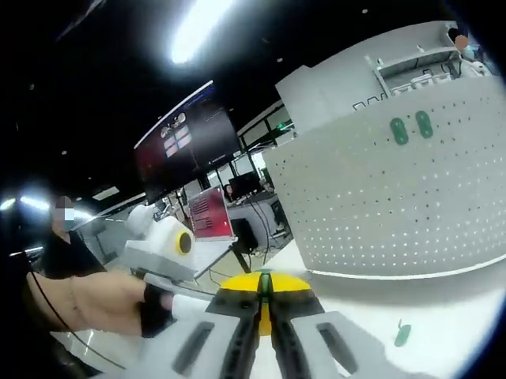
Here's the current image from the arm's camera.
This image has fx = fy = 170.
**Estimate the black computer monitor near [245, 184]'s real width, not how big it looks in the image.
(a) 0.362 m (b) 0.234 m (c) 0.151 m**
a

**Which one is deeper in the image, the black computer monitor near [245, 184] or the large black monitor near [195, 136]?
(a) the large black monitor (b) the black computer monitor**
b

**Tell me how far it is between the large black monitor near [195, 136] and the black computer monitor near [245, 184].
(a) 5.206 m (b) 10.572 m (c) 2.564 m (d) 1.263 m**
c

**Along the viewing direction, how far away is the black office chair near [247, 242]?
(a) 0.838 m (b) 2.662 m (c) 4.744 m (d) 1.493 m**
b

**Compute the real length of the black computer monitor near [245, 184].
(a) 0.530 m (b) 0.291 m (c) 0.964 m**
a

